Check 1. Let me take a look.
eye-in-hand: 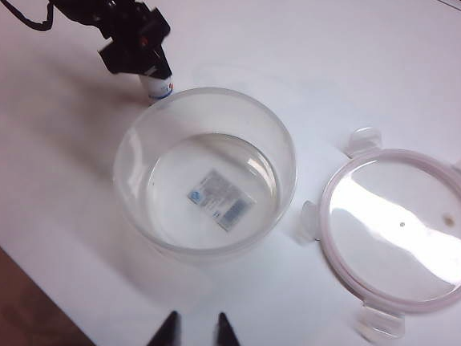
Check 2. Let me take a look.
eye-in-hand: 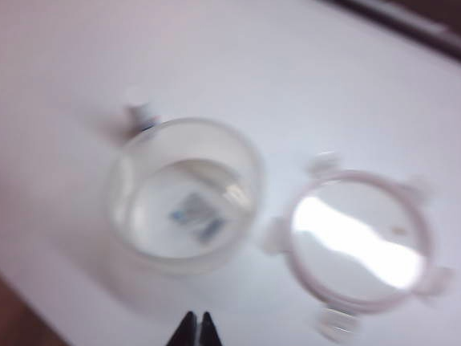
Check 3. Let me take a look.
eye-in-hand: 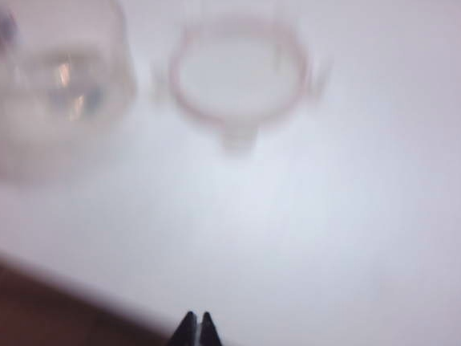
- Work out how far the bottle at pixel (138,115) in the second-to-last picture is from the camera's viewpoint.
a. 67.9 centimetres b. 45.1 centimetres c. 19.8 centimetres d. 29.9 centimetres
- b
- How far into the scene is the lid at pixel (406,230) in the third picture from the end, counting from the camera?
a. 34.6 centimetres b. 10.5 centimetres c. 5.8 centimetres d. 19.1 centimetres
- a
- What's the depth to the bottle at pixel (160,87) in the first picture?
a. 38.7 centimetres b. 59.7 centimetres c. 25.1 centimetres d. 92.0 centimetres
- a
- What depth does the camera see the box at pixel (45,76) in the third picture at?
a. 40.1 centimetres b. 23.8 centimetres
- a
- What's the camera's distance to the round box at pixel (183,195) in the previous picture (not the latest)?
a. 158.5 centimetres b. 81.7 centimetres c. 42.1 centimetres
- c
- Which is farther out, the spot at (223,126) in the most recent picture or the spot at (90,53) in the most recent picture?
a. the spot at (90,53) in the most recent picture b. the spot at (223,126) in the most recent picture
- a
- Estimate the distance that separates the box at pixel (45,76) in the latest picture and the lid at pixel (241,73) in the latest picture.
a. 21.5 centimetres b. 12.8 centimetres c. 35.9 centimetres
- a
